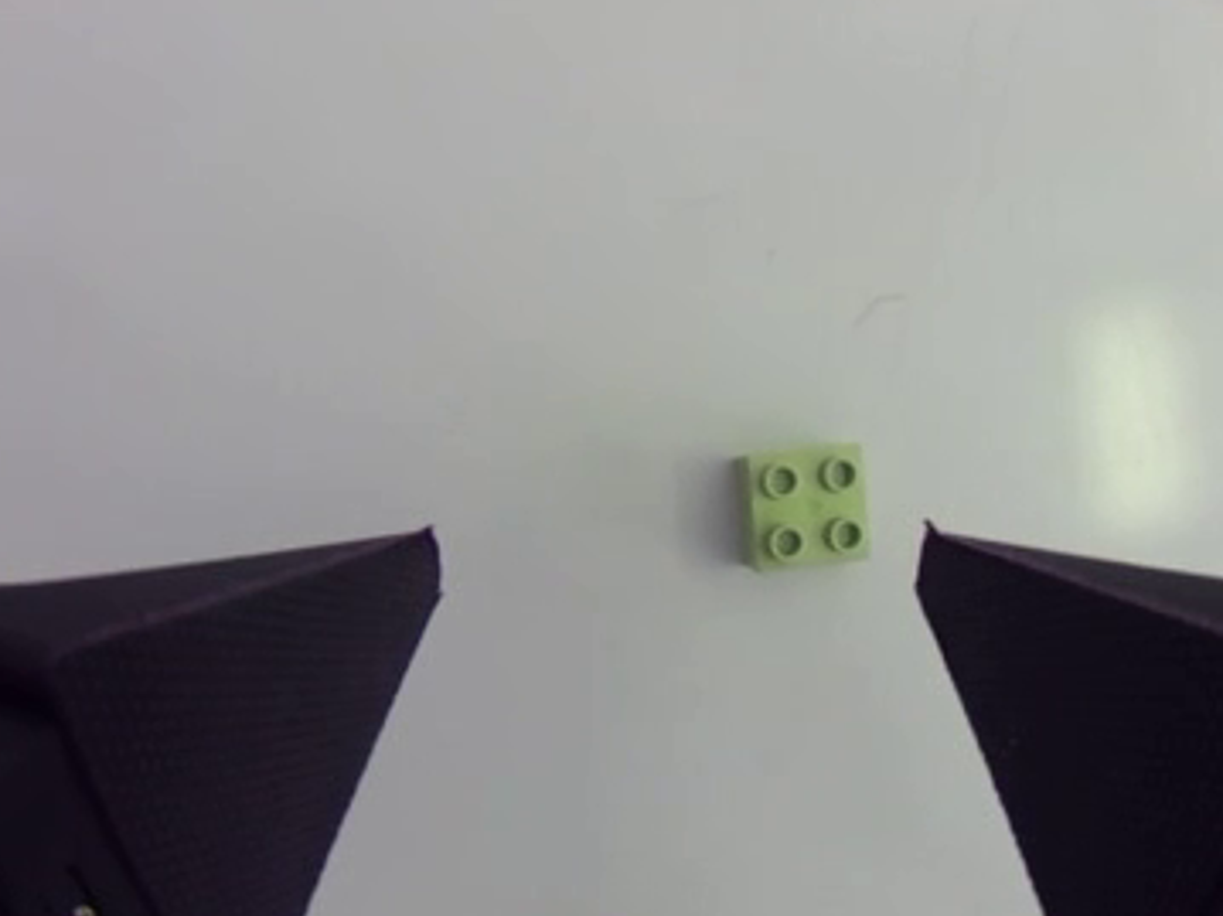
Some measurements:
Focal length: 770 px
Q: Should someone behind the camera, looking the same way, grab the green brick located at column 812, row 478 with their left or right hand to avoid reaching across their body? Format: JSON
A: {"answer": "right"}
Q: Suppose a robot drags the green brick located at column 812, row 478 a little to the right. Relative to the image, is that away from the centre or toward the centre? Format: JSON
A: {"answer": "away from the centre"}
